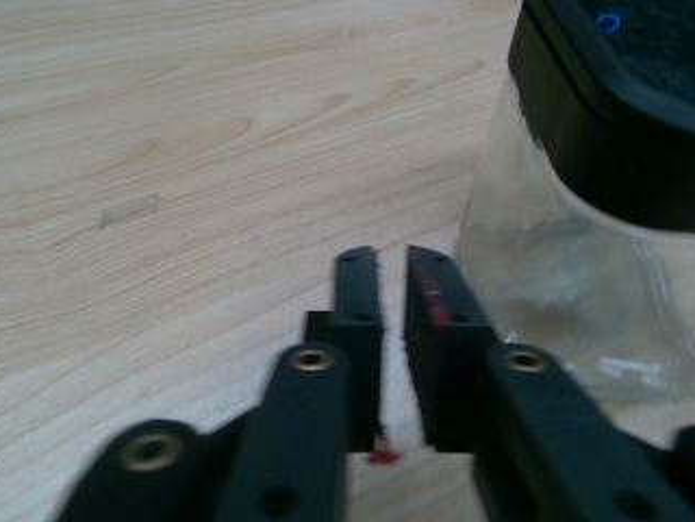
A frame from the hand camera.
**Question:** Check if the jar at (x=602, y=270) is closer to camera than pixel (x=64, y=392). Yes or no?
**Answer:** No.

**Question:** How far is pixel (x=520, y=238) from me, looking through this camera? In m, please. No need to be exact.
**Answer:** Estimated at 0.17 m.

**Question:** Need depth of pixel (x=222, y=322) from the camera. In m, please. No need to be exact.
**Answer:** Close to 0.14 m.

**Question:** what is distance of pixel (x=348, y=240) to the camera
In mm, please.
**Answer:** The depth is 168 mm.

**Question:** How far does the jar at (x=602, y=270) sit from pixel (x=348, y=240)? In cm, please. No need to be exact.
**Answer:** 9 cm or so.

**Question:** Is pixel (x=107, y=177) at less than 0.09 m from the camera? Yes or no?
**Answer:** No.

